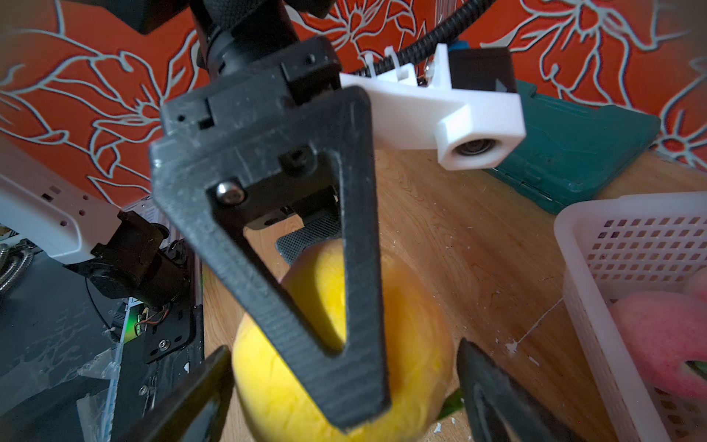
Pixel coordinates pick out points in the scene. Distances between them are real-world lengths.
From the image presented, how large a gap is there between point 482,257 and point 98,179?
0.75 metres

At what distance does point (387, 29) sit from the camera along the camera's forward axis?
24.45 inches

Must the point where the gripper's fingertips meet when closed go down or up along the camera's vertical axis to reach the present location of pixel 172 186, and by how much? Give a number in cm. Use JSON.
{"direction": "up", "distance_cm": 5.9}

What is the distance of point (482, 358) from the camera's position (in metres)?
0.08

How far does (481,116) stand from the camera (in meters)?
0.10

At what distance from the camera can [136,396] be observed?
0.32 meters

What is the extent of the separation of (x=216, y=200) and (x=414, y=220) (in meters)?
0.36

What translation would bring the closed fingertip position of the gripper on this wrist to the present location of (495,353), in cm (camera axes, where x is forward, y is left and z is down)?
(17.5, -16.3, 8.9)

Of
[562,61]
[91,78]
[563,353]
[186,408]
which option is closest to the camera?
[186,408]

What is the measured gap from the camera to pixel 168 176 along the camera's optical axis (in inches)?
2.85

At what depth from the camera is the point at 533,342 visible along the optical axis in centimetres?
26.9

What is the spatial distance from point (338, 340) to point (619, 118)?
0.52m

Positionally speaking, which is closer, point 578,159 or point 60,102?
point 578,159

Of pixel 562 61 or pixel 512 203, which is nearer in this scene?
pixel 512 203

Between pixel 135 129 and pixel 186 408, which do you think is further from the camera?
pixel 135 129

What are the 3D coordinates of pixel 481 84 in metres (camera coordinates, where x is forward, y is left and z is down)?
(0.114, -0.063, -0.057)

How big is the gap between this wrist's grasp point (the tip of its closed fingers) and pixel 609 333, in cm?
20.1

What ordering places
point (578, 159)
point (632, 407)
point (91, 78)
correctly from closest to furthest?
point (632, 407) → point (578, 159) → point (91, 78)

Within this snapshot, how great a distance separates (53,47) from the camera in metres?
0.39

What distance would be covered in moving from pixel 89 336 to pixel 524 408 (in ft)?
1.90

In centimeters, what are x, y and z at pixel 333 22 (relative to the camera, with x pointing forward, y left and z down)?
(56.0, 2.9, -40.9)

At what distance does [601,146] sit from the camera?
335mm

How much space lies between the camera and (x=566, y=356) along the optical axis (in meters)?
0.26

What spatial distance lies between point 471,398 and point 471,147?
93 millimetres

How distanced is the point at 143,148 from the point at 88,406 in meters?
0.43

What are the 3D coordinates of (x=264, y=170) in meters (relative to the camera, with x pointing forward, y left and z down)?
(0.076, 0.025, -0.013)

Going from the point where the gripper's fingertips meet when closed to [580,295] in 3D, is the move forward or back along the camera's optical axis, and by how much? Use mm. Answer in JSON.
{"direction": "forward", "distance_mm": 97}
